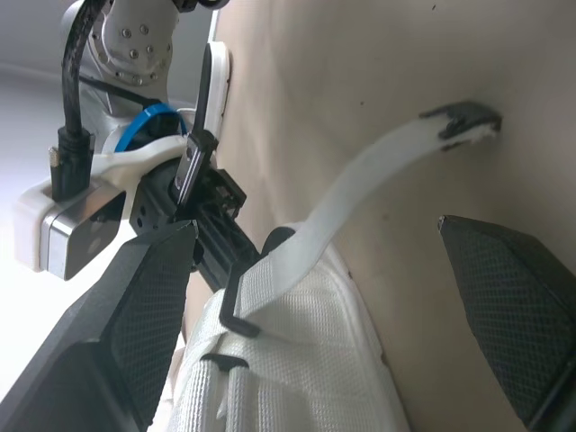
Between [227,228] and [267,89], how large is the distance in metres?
0.156

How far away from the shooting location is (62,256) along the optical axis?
150mm

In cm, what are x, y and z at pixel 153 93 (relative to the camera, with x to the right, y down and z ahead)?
(-9.4, -8.3, 24.3)

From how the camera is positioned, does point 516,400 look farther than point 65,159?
No

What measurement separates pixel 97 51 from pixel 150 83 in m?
0.036

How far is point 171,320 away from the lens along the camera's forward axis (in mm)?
81

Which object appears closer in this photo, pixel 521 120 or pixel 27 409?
pixel 27 409

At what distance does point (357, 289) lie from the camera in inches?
5.83

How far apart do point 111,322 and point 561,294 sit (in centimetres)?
7.6

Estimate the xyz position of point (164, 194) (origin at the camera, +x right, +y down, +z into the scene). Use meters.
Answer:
(-0.066, -0.010, 0.184)

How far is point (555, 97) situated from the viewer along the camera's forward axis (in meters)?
0.081

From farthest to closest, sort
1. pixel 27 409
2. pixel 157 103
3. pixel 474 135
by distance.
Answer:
1. pixel 157 103
2. pixel 474 135
3. pixel 27 409

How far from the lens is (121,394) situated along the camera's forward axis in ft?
0.199

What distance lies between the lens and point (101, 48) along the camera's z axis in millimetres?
210

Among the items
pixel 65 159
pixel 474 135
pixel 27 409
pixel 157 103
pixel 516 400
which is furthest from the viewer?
pixel 157 103

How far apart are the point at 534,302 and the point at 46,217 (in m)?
0.167

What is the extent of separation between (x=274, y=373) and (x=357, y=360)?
31 millimetres

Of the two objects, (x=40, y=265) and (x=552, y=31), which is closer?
(x=552, y=31)

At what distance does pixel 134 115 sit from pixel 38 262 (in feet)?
0.394

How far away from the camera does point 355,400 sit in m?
0.115

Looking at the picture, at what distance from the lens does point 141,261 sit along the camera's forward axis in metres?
0.070

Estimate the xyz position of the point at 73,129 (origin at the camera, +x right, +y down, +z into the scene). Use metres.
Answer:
(-0.094, -0.036, 0.151)

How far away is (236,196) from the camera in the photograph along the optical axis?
0.679ft
